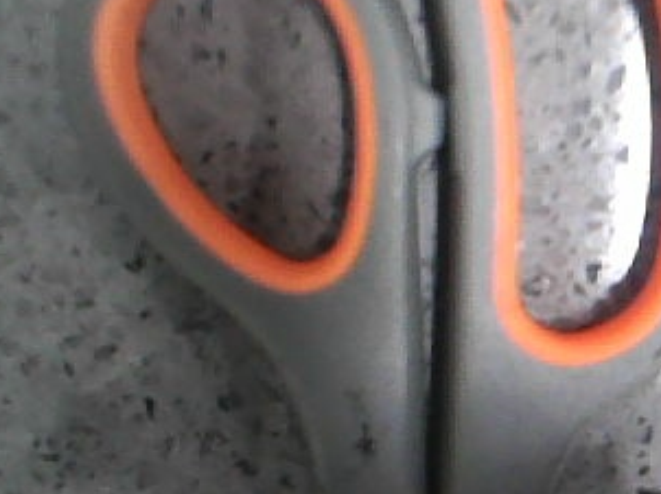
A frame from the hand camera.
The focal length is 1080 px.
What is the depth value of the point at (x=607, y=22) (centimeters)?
13.1 centimeters.

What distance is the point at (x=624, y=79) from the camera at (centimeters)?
13.1 centimeters.

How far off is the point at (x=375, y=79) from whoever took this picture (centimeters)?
12.6 centimeters.

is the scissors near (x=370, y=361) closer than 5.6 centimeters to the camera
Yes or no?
No.

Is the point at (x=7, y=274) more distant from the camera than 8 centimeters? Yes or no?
Yes.

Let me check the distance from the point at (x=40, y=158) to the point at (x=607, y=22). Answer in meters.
0.072 meters.

